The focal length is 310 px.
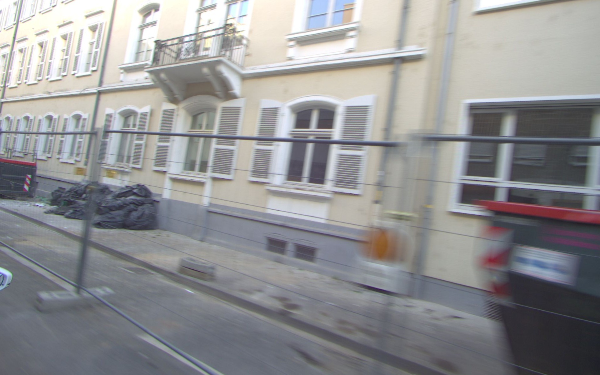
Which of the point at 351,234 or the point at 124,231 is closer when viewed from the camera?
the point at 351,234

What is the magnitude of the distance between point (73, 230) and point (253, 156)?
17.1 feet

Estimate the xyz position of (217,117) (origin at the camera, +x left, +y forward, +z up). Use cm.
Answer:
(250, 914, 223)

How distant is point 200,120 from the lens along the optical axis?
10713 millimetres

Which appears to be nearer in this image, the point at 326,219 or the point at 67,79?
the point at 326,219

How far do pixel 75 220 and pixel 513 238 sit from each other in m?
11.5

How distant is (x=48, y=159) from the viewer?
15.0 meters

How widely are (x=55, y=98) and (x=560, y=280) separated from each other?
65.4ft

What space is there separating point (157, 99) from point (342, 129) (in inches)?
291

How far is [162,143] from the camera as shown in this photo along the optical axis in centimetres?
1039

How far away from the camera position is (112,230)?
8973 millimetres

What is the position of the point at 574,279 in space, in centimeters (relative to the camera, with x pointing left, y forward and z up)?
(-190, 215, -56)

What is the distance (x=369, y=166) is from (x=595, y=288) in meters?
4.94

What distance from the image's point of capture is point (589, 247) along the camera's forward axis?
2.12 metres

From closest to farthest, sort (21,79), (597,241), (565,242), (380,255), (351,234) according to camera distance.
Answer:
(597,241), (565,242), (380,255), (351,234), (21,79)

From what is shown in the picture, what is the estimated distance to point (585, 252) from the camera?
2.13 m

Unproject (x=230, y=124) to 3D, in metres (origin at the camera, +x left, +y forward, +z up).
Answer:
(2.07, 8.94, 1.98)

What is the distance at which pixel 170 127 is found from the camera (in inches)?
403

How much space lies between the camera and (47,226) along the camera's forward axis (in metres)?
8.52

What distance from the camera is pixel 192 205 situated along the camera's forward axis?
9460 mm

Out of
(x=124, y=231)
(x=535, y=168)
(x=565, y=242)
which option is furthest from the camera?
(x=535, y=168)

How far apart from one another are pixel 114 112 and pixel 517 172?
49.8ft

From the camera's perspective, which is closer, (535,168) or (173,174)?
(173,174)
